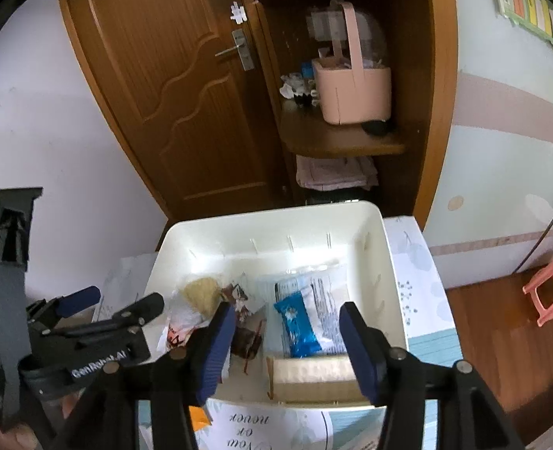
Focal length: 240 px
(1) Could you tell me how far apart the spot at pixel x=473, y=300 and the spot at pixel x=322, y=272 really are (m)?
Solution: 0.995 m
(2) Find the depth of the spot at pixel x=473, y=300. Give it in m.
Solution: 0.773 m
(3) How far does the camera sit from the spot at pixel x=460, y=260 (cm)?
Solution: 67.6 cm
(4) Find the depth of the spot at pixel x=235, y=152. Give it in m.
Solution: 1.149 m
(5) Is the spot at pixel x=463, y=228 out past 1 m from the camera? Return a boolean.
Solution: False
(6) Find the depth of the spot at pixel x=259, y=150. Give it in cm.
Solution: 114.4 cm
